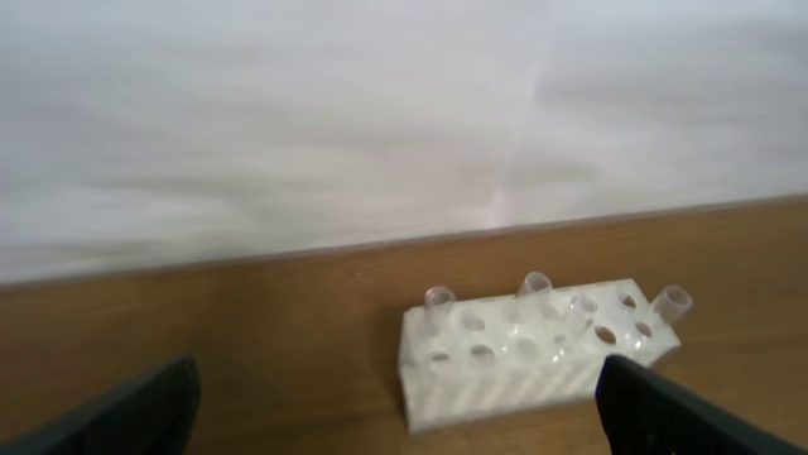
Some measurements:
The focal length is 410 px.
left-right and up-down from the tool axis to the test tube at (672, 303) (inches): 10.4 right; 7.1 down
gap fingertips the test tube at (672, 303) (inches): 16.8
